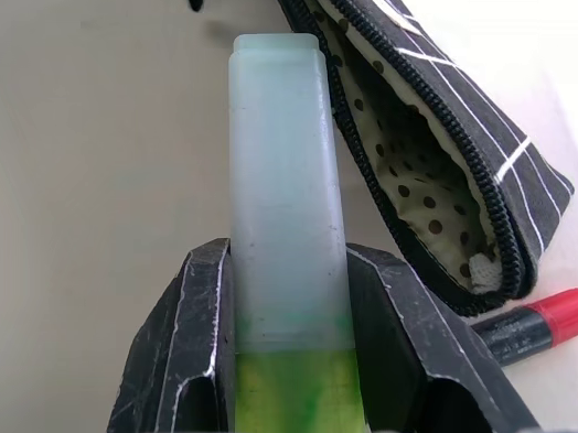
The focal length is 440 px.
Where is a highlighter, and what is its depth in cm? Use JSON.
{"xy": [279, 208], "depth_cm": 9.0}
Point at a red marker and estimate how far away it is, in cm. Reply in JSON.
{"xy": [544, 323], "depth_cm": 17.1}
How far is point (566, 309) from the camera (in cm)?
17.5
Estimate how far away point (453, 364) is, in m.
0.058
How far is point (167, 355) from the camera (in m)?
0.060
